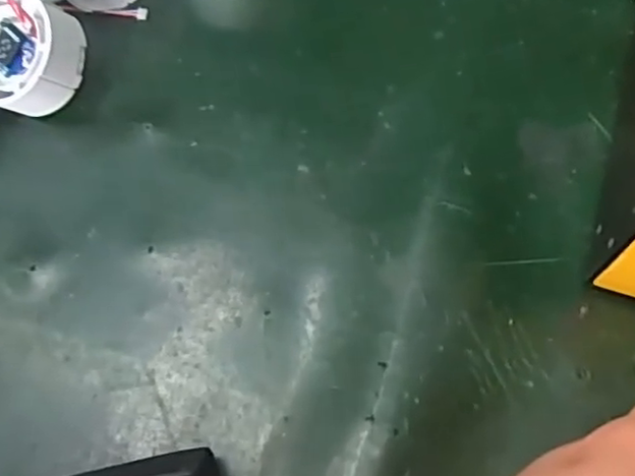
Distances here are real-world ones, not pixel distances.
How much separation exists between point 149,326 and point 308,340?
0.221ft

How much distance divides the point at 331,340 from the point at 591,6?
0.219 meters

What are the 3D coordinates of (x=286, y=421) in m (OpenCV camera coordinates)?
(-0.012, 0.070, 0.254)

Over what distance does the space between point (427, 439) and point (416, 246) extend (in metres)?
0.078

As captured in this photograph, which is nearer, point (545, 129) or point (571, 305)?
point (571, 305)

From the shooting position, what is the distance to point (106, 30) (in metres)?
0.342

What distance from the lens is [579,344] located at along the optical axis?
0.260 m

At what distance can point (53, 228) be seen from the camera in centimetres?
29.5

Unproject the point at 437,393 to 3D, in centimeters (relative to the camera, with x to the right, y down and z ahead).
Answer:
(4.6, 5.9, 24.9)

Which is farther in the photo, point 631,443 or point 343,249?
point 343,249

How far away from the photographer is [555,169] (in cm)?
29.1

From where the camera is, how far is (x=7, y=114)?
0.320 metres

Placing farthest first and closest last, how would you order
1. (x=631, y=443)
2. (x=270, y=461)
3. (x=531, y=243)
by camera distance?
(x=531, y=243), (x=270, y=461), (x=631, y=443)

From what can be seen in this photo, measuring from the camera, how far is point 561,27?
322 millimetres

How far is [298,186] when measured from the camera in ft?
0.963

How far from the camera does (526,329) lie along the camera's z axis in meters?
0.261

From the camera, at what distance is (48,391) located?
265 millimetres

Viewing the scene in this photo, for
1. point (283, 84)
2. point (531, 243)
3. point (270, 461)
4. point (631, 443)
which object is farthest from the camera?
point (283, 84)

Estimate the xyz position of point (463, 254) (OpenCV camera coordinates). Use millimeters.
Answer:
(61, 7, 271)

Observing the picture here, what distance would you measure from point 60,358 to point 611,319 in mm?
224

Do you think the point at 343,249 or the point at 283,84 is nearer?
the point at 343,249

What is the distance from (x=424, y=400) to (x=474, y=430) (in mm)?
22

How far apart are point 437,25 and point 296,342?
0.176m
